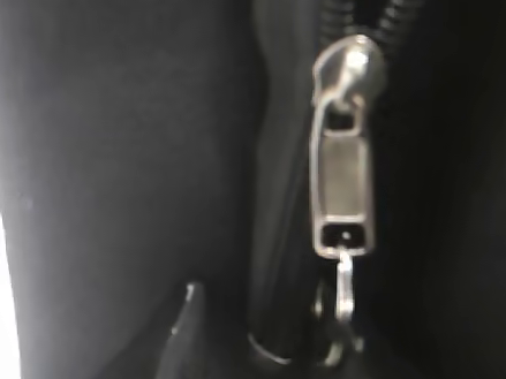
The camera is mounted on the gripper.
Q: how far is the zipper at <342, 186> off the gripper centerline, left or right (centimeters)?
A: 1.3 cm to the right
